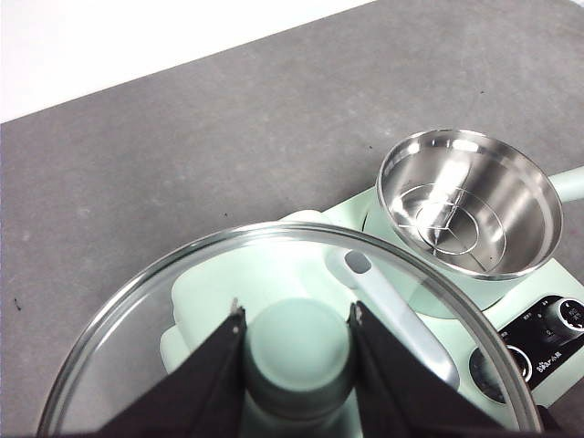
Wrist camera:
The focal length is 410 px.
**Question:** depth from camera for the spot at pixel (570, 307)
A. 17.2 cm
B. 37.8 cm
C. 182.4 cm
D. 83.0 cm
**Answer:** B. 37.8 cm

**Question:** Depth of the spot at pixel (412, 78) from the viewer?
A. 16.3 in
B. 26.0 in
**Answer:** B. 26.0 in

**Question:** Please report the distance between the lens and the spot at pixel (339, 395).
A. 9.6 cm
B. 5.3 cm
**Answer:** A. 9.6 cm

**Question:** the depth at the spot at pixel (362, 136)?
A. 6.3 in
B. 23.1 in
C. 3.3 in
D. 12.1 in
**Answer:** B. 23.1 in

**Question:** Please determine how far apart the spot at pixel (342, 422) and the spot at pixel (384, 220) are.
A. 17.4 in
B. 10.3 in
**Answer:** B. 10.3 in

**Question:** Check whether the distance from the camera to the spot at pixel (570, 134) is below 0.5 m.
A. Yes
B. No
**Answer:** B. No

